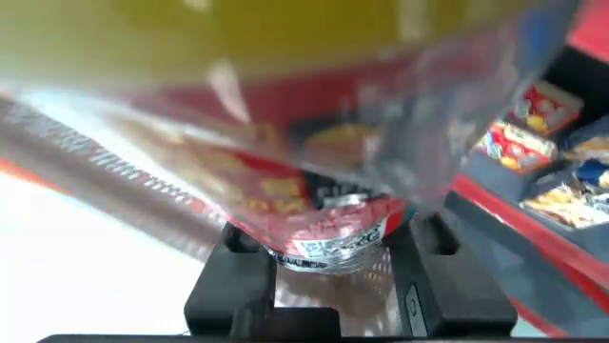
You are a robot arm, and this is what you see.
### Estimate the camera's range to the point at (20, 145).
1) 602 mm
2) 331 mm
2

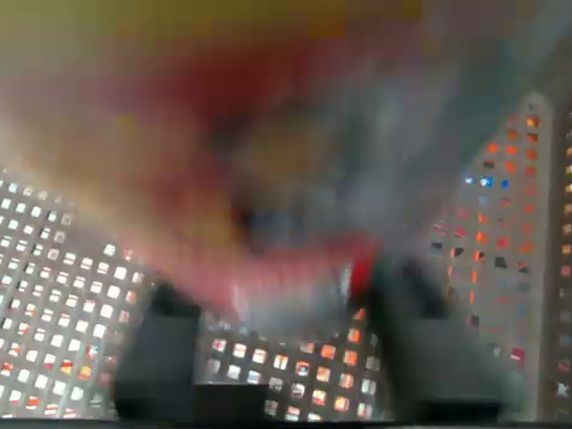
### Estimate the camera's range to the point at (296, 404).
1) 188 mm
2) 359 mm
1

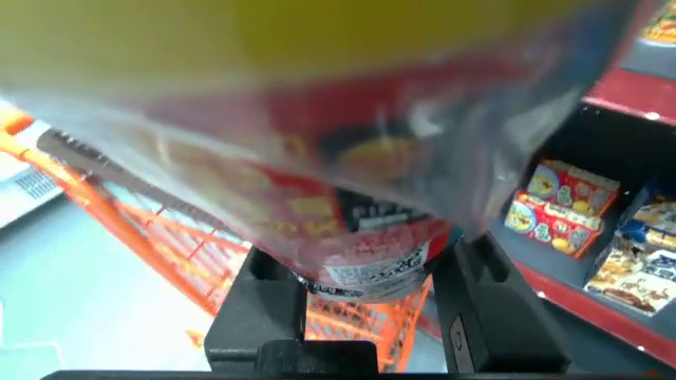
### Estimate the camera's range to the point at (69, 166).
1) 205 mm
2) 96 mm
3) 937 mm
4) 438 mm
4

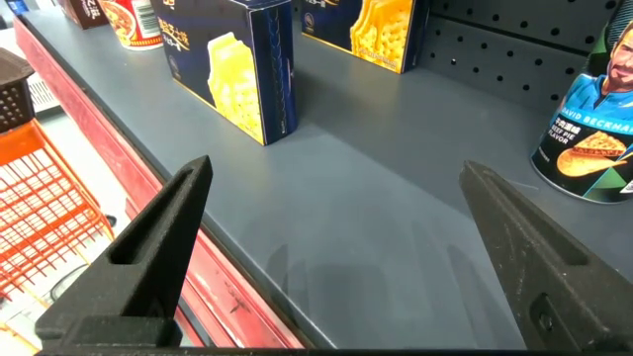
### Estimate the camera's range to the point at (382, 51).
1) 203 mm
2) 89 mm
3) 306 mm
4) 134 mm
3

